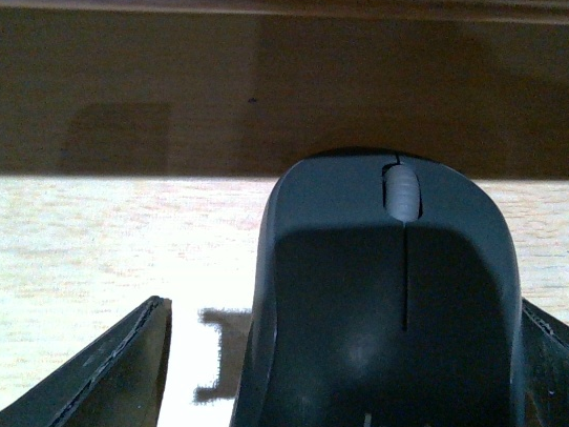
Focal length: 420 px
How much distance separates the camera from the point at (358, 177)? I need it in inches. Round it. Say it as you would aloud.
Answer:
Four inches.
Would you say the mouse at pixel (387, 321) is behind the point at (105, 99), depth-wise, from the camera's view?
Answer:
Nope.
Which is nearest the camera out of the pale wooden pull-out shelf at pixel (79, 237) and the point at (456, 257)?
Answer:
The point at (456, 257).
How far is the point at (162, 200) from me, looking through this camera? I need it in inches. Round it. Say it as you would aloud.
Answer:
Five inches.
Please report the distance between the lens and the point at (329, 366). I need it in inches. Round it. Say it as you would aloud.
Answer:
Three inches.
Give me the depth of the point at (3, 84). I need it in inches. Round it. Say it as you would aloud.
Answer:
Five inches.
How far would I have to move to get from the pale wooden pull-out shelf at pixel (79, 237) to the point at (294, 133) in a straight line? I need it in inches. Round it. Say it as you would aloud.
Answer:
Three inches.
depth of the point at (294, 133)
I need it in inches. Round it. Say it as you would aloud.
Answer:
Five inches.
